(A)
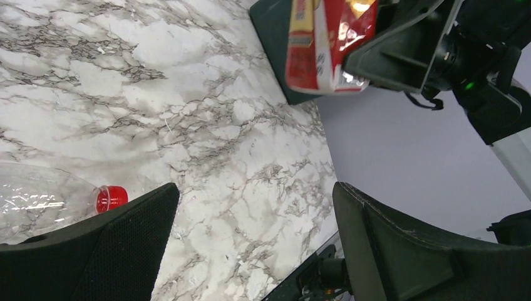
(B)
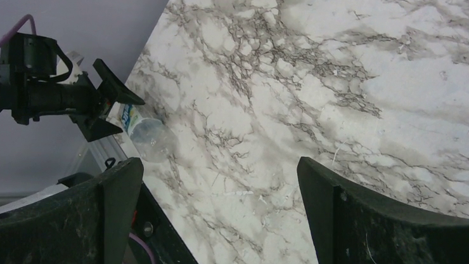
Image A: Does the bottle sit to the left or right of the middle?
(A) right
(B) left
(B)
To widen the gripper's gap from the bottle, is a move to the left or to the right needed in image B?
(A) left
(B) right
(B)
